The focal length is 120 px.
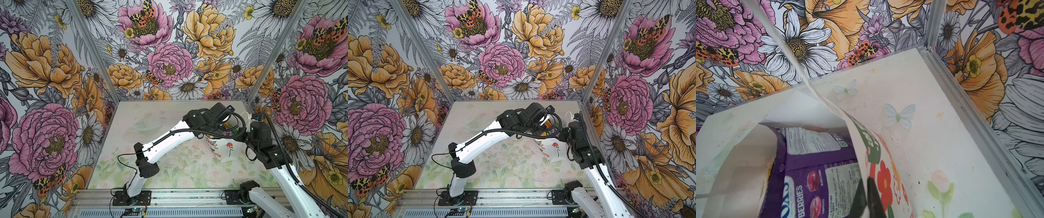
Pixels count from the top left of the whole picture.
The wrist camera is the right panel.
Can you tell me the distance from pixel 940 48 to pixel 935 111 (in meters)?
0.29

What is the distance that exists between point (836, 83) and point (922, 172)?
0.46 m

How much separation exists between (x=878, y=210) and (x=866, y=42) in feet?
1.93

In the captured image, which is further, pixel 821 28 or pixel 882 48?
pixel 882 48

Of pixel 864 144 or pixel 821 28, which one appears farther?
pixel 821 28

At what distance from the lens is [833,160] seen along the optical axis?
157 millimetres

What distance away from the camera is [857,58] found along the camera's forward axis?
0.59 metres

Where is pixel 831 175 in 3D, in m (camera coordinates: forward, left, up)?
(0.145, 0.042, -0.068)

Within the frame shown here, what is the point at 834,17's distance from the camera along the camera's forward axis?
1.461 feet

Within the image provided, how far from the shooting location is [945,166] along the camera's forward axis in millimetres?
318

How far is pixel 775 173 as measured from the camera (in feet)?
0.38

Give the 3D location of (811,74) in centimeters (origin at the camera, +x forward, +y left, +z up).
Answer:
(61.7, 27.8, 18.5)

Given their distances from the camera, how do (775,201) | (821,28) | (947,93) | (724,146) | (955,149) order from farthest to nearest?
1. (724,146)
2. (821,28)
3. (947,93)
4. (955,149)
5. (775,201)

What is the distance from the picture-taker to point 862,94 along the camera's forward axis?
0.50 m

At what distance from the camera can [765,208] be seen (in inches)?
3.98

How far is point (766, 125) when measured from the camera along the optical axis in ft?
0.51

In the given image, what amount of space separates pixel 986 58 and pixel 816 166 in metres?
0.48
